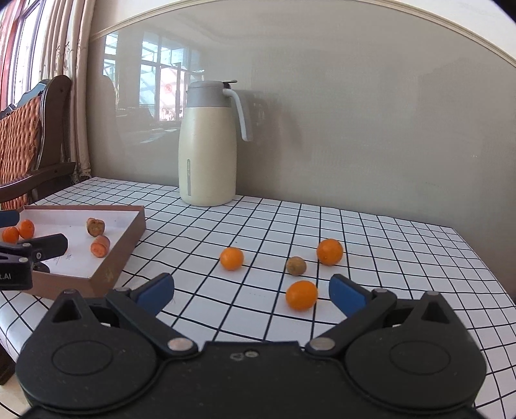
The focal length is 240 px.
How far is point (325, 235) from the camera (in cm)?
43.1
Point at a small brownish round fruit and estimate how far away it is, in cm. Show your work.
Location: (295, 266)
Endpoints: (285, 266), (306, 266)
Size in the image = 306 - 285 = 21 px
Real size: about 2.8 cm
Depth = focal length * real size / size in the image = 240 * 2.8 / 21 = 32.0 cm
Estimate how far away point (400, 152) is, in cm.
48.4
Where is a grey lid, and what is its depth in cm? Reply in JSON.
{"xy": [204, 96], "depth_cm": 43.8}
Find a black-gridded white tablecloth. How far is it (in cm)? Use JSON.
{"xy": [387, 245], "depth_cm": 40.0}
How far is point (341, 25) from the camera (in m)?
0.406
